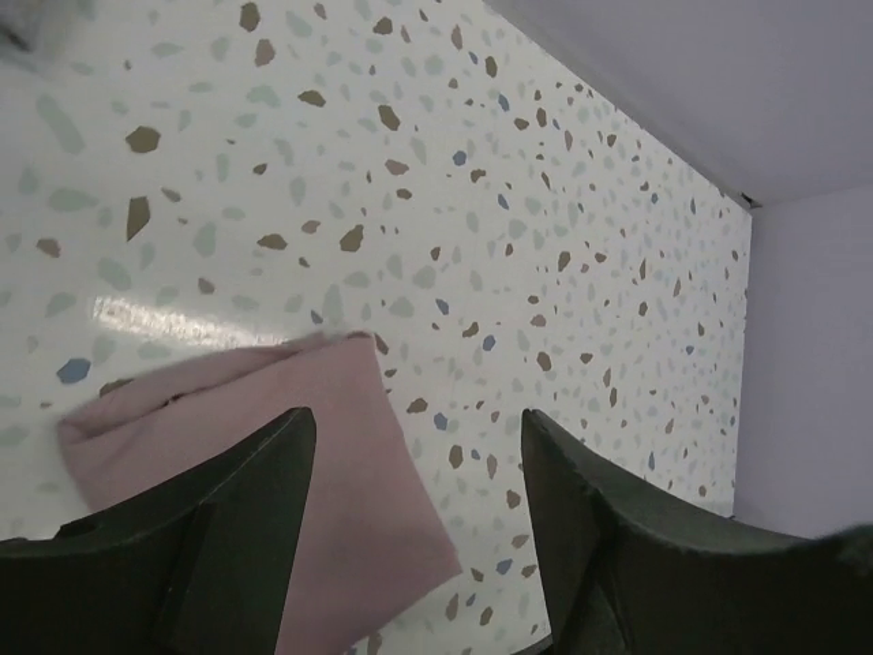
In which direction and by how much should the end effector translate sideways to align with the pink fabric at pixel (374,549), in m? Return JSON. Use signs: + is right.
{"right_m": -0.042}
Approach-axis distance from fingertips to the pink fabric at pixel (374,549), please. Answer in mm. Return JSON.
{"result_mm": 57}
